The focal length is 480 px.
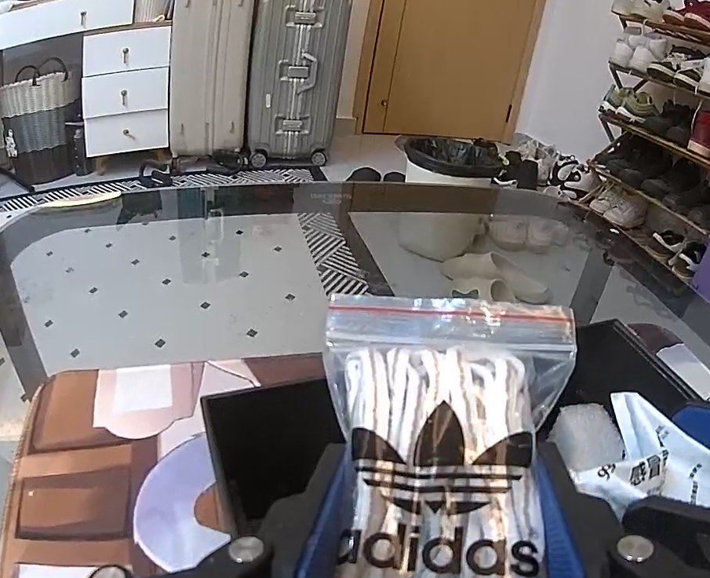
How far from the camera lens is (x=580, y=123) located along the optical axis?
2151 millimetres

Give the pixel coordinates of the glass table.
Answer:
[132,282]

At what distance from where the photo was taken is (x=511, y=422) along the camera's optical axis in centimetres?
11.7

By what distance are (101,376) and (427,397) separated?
0.725 feet

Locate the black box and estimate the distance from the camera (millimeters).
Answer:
[257,439], 159 millimeters

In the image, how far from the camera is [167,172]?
1.836 meters

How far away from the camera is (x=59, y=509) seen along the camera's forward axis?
18.1 centimetres

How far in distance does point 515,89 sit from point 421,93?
0.586m

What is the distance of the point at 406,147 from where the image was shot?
1322 millimetres

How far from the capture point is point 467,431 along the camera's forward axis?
0.116m

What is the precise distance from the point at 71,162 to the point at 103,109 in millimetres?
297

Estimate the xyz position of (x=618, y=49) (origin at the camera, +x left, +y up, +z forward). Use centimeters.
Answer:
(-99.4, 99.1, 154.5)

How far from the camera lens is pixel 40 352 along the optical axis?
0.899 feet

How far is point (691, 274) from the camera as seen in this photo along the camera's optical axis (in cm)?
136.7

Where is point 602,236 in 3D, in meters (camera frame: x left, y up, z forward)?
(-0.305, 0.071, 0.542)

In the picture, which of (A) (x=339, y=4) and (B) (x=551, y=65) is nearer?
(A) (x=339, y=4)

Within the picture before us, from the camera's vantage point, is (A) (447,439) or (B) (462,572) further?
(A) (447,439)

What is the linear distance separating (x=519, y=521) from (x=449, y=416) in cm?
3.4

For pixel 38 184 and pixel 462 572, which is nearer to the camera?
pixel 462 572
